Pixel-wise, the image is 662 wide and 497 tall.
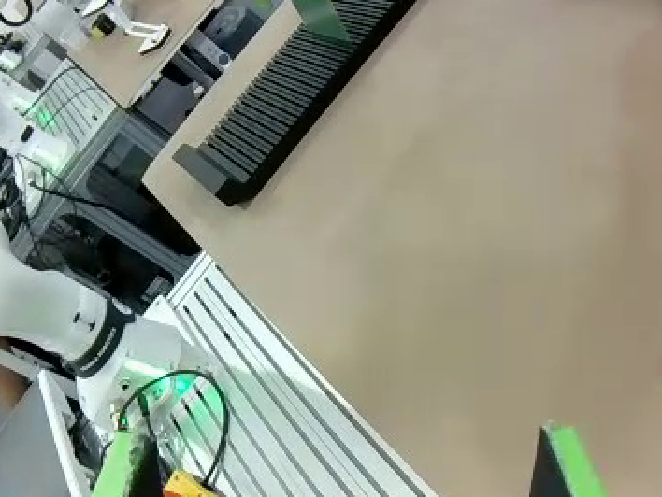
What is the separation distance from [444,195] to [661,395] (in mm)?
304

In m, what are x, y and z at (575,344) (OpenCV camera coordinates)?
(0.187, 0.074, 0.490)

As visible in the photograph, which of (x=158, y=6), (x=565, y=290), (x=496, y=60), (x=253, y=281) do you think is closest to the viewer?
(x=565, y=290)

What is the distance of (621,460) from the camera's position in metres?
0.42

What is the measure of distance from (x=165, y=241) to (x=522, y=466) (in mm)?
1932

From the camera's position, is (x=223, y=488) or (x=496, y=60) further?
(x=223, y=488)

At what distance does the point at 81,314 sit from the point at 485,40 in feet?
2.17

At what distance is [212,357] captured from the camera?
1.01m

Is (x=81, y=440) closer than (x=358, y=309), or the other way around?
(x=358, y=309)

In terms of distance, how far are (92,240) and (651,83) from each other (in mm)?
2184

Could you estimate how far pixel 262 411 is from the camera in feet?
2.88

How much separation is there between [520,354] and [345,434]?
1.060 ft

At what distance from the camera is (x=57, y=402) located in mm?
1123

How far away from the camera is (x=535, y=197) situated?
58.3cm

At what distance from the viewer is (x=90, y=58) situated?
224.5 cm

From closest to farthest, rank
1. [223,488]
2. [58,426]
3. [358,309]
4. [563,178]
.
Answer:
[563,178] → [358,309] → [223,488] → [58,426]

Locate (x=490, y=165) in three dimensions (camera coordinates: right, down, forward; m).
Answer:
(0.155, -0.080, 0.636)

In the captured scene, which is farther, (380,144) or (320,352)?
(380,144)

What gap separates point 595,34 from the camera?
0.63 m

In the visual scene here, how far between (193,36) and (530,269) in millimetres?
1558

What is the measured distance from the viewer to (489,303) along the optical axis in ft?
1.84

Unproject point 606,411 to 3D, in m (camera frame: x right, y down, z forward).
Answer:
(0.198, 0.117, 0.446)

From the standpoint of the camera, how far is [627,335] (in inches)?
18.30
